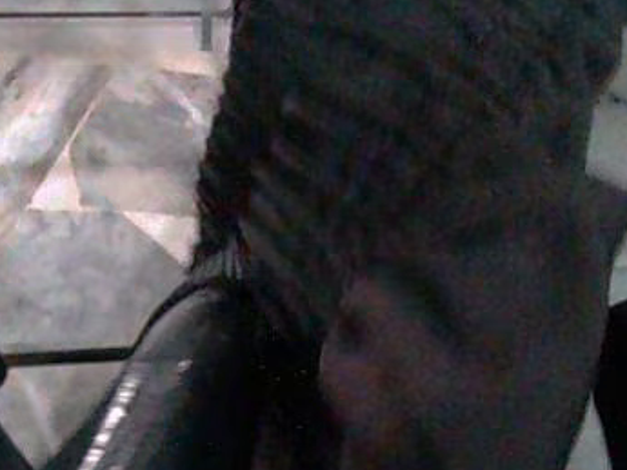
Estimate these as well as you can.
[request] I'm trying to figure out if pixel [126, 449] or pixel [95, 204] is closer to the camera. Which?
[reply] pixel [126, 449]
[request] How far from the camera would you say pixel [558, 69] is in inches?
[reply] 3.3 in
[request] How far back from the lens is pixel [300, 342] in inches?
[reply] 3.6 in
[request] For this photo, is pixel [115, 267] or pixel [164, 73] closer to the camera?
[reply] pixel [115, 267]
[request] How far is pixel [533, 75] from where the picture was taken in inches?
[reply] 3.2 in
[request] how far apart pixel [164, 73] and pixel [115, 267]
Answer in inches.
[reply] 14.3 in
